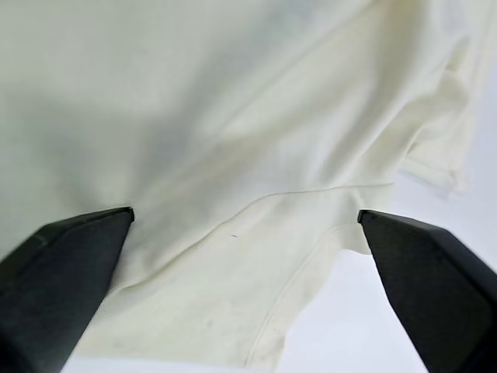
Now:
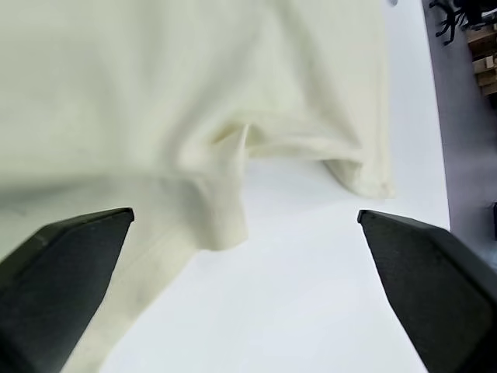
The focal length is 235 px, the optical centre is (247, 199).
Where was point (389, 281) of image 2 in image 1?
on the gripper
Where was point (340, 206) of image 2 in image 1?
hidden
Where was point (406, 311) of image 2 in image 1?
on the gripper
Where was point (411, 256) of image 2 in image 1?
on the gripper
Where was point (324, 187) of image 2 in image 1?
hidden
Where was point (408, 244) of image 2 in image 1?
on the gripper
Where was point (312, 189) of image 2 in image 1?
hidden
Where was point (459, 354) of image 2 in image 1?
on the gripper
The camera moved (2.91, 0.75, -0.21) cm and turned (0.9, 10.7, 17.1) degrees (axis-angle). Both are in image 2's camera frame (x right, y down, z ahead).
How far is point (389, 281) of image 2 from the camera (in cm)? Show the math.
Match in image 1: it moves with the camera, so can't triangulate
Estimated depth ≈ 8.1 cm
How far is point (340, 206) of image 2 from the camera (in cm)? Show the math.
Match in image 1: hidden, so can't triangulate
Estimated depth ≈ 22.1 cm
